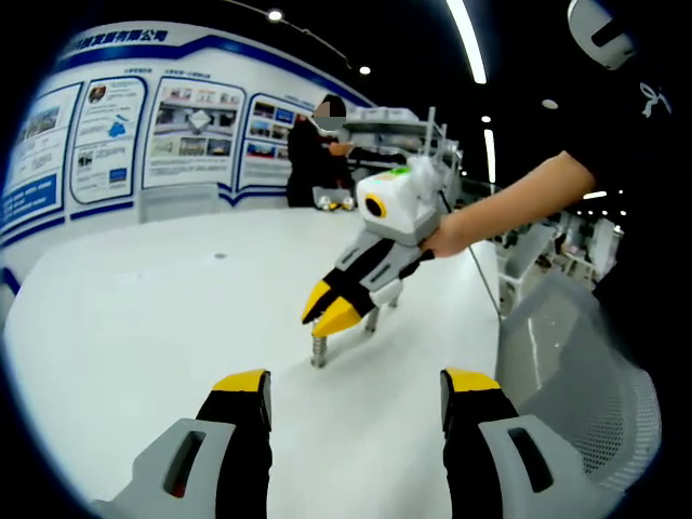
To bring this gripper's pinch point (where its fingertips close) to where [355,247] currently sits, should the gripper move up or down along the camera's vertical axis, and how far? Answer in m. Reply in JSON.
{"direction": "up", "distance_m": 0.079}

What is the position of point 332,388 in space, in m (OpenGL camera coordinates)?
(-0.021, -0.133, -0.221)

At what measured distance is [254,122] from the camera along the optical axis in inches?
74.92

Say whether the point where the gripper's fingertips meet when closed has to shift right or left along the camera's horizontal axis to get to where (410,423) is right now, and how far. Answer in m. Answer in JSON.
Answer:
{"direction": "right", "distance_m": 0.056}

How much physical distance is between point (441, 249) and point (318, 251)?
44.4 centimetres

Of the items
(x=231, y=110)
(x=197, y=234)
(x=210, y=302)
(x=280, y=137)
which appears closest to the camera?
(x=210, y=302)

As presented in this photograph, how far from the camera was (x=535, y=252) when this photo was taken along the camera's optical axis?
0.915 metres

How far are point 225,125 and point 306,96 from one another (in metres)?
1.143

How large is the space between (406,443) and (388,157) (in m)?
2.648

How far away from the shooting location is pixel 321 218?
1151 mm

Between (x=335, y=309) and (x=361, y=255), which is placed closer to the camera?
(x=335, y=309)

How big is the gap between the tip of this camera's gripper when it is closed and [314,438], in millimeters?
112

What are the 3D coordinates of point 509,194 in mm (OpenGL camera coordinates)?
(200, 90, -230)

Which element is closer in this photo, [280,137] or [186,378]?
[186,378]

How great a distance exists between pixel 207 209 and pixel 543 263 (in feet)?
18.631

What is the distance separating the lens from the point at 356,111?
8.546 feet

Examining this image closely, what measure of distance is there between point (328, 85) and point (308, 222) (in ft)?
8.607

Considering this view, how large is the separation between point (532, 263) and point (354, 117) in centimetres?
281.7

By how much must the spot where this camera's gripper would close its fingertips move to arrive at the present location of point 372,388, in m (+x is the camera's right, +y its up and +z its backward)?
(0.020, -0.079, -0.113)

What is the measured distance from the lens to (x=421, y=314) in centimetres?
40.1

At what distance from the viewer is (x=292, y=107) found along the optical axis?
7.114 feet

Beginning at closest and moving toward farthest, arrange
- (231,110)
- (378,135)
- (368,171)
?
(231,110) → (368,171) → (378,135)

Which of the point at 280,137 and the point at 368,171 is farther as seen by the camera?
the point at 368,171

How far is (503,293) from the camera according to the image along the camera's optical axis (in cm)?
114.4

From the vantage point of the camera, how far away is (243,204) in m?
2.218

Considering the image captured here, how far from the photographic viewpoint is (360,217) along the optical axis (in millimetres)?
1403

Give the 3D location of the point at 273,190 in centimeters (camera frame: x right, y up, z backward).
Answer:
(-91.7, 86.4, -246.3)
